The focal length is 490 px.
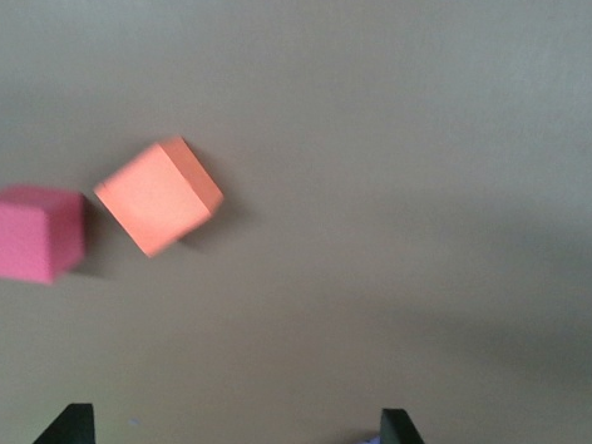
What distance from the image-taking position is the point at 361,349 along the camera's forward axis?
437 mm

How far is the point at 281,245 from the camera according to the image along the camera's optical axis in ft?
1.35

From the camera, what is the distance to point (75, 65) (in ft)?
1.24

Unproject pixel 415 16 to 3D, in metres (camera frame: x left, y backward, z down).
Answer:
(-0.086, -0.363, -0.147)

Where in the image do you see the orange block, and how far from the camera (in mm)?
(158, 196), 342 mm

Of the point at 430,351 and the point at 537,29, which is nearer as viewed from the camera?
the point at 537,29

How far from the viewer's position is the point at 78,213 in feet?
1.33

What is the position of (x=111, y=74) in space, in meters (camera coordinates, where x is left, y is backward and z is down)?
(0.145, -0.378, -0.115)

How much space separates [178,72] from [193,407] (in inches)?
12.10

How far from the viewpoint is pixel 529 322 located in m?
0.42

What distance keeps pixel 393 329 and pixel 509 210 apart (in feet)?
0.45

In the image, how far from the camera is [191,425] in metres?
0.47

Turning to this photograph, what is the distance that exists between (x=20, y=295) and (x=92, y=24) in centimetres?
24.9

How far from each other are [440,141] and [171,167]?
206 millimetres

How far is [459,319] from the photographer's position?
1.395ft

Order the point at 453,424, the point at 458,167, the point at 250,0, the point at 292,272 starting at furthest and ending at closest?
the point at 453,424 → the point at 292,272 → the point at 458,167 → the point at 250,0

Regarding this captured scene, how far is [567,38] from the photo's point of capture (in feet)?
1.20

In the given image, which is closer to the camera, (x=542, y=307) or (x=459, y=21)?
(x=459, y=21)
